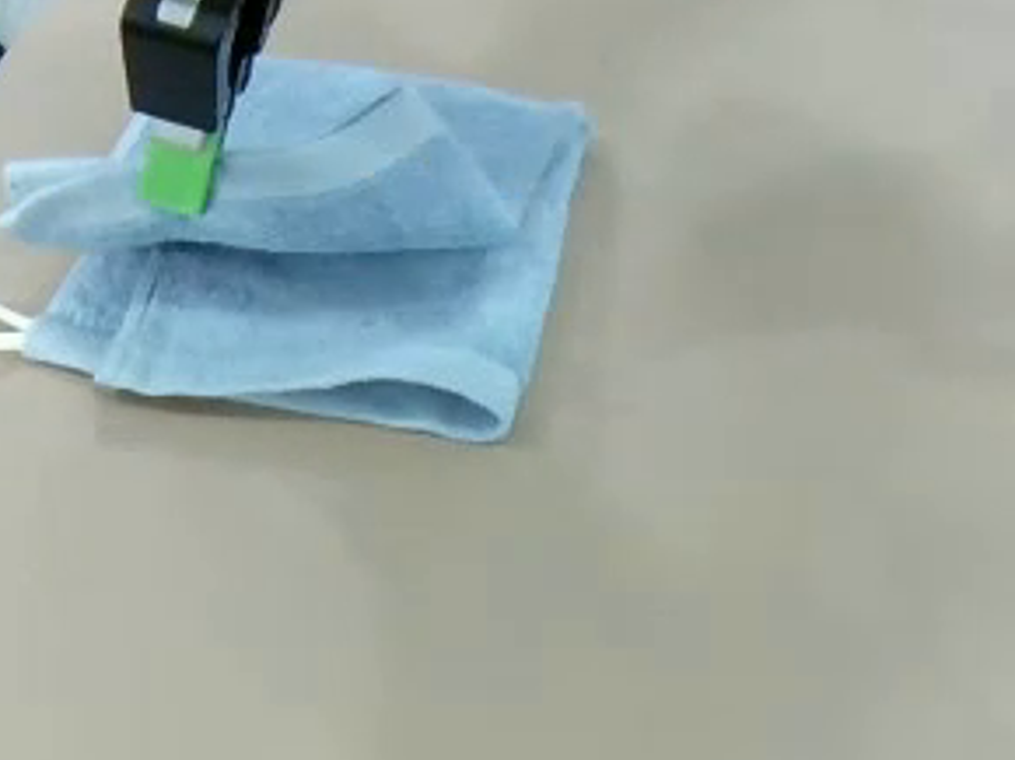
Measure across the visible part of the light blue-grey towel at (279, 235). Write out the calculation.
True span ≈ 20.0 cm
Edges: (8, 196), (555, 275)
Apparent span = √((555 - 8)² + (275 - 196)²) = 553 px
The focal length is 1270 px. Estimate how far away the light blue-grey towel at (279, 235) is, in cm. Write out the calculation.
Depth = focal length · true span / apparent span = 1270 · 20.0 / 553 = 45.9 cm
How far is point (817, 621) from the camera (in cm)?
38.7
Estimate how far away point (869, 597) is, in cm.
39.1
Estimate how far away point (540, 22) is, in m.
0.559
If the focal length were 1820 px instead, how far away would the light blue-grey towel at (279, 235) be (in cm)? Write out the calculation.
Depth = focal length · true span / apparent span = 1820 · 20.0 / 553 = 65.8 cm
